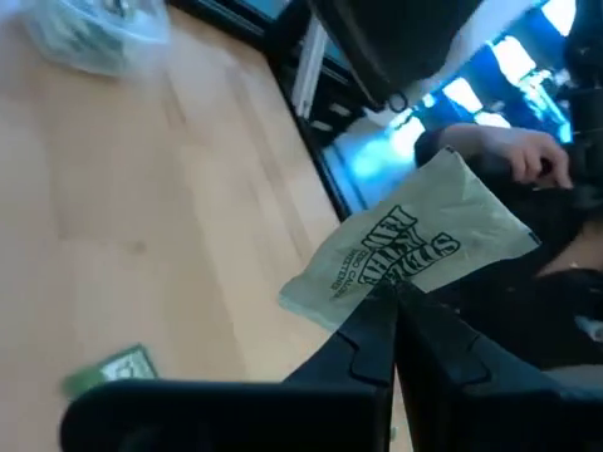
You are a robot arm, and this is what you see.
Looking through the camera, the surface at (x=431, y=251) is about 10 cm away.
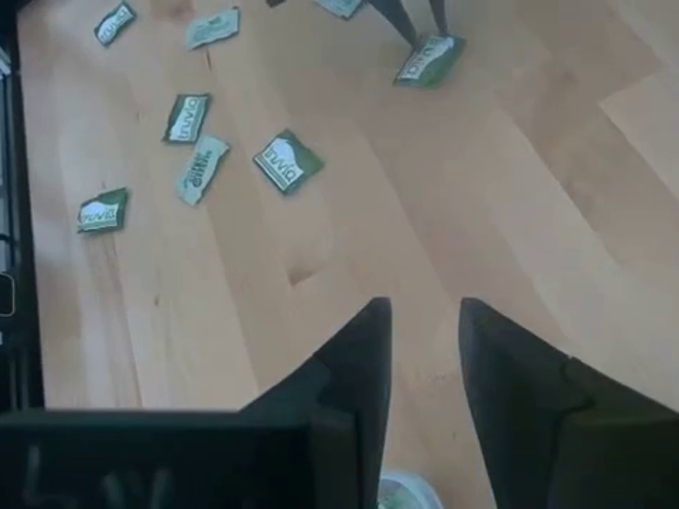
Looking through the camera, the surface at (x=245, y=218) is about 36 cm away.
